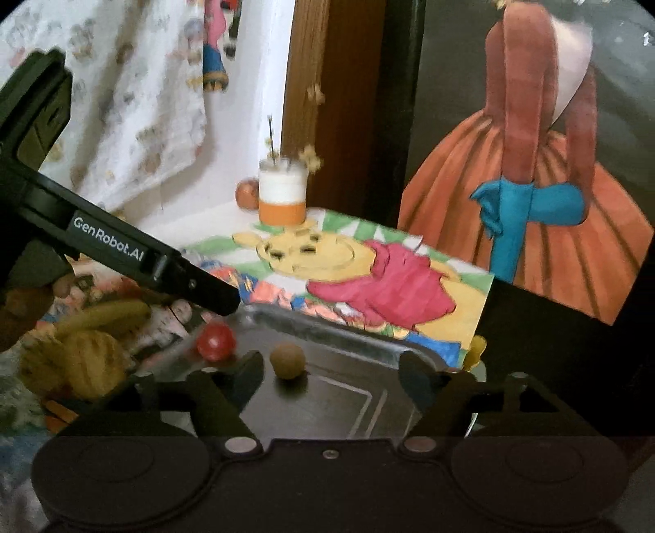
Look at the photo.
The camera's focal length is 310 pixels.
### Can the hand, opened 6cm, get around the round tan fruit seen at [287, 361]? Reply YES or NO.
YES.

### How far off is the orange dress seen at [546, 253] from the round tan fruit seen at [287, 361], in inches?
The distance is about 23.3in.

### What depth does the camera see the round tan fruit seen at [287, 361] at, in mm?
211mm.

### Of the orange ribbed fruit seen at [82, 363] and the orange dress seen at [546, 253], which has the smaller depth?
It looks like the orange ribbed fruit is nearer.

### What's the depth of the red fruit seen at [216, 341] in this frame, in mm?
Close to 221mm.

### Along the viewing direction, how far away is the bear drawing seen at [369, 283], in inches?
The camera is 13.9in from the bear drawing seen at [369, 283].

